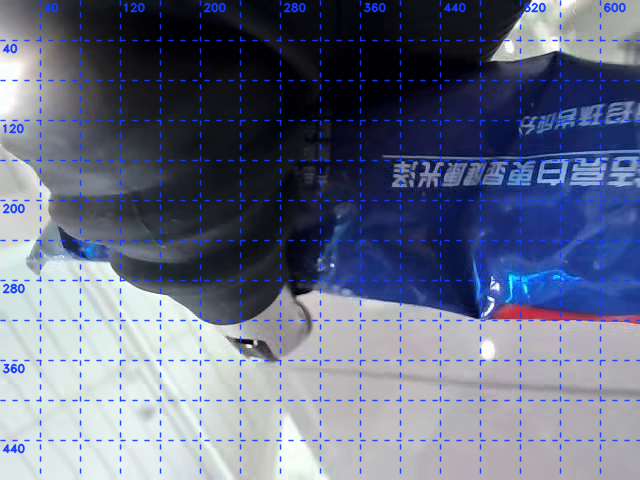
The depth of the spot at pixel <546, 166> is 7.8 centimeters.
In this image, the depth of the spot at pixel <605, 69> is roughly 8.5 centimeters.
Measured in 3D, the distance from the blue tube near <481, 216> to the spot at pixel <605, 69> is 5.8 centimeters.
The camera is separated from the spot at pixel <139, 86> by 4.3 centimeters.
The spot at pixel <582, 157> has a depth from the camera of 7.5 centimeters.
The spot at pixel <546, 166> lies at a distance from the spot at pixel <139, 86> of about 9.2 centimeters.
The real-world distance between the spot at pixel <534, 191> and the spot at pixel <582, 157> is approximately 1.3 centimeters.
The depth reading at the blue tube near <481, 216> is 8.3 centimeters.
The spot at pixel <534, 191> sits 7.8 centimeters from the camera.
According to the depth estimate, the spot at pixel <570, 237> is 7.3 centimeters from the camera.
